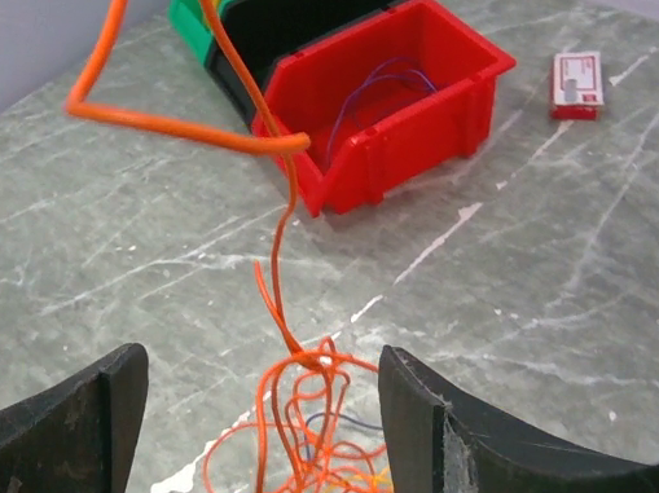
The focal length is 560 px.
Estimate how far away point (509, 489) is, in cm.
6.4
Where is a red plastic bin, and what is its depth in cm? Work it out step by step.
Location: (435, 130)
Opposite edges: (357, 24), (427, 168)
Span in the image = √((427 − 357)² + (168 − 24)²) = 160 px
Physical span ≈ 13.2 cm
Depth = focal length × physical span ÷ span in the image = 560 × 13.2 ÷ 160 = 46.2 cm
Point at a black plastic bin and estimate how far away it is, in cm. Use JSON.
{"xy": [282, 17], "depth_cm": 55.2}
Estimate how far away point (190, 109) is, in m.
0.581
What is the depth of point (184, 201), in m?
0.507
